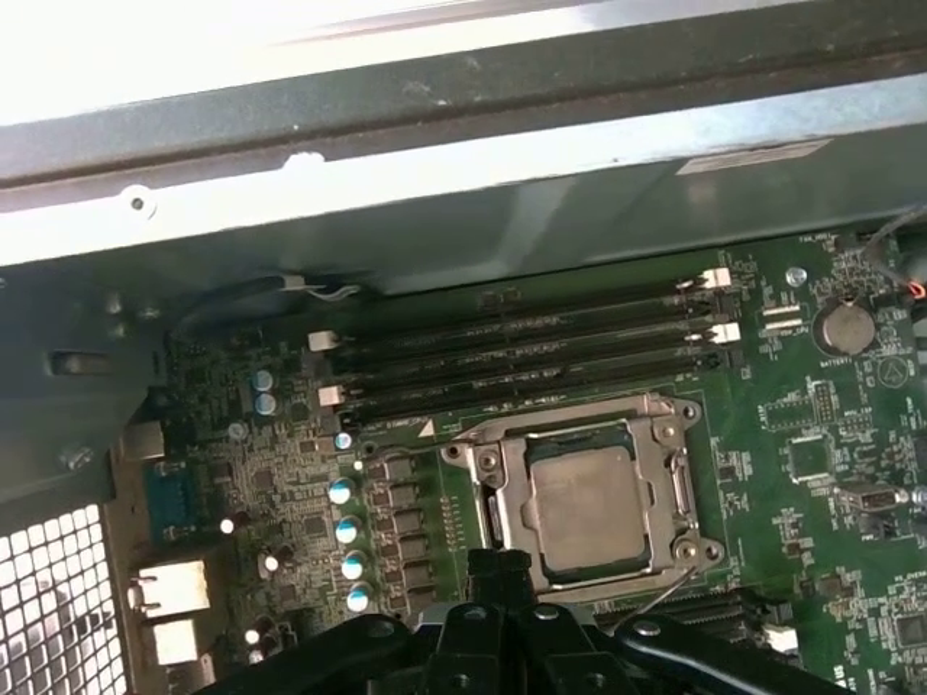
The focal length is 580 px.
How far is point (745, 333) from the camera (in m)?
0.23
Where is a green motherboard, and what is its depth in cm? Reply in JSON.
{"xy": [316, 426], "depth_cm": 22.4}
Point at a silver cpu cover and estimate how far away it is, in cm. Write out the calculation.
Location: (603, 517)
Opposite edges: (482, 519), (689, 485)
Span in the image = sqrt((689 - 482)**2 + (519 - 485)**2) = 210 px
Real span ~ 8.0 cm
Depth = focal length * real span / span in the image = 580 * 8.0 / 210 = 22.1 cm
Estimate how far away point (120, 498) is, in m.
0.20
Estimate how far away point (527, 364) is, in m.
0.22
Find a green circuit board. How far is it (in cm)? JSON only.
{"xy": [806, 420], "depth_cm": 22.7}
